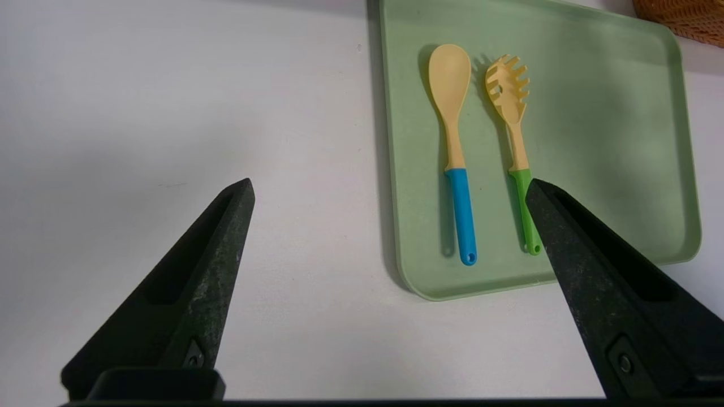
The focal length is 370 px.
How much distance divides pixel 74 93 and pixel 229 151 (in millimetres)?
94

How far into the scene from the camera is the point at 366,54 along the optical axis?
0.288 metres

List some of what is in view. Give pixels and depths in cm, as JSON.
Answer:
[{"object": "green tray", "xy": [622, 142], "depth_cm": 38.2}]

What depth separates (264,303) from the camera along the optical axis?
9.71 inches

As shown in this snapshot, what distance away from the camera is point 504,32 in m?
0.338

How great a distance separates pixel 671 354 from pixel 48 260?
275mm

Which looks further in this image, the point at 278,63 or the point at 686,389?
the point at 278,63

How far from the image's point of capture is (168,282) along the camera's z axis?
7.9 centimetres

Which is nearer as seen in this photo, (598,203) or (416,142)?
(416,142)

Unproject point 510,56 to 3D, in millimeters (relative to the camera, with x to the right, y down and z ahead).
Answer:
(142, -134, 338)

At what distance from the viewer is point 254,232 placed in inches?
9.76

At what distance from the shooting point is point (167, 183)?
9.14 inches

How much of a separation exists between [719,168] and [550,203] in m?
0.508

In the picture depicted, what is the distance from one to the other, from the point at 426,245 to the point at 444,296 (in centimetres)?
4.3

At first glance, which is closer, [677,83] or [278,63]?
[278,63]

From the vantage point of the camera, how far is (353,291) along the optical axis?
0.269 metres

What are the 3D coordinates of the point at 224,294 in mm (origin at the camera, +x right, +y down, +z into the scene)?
(-35, 24, 95)

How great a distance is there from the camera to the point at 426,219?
29.2cm
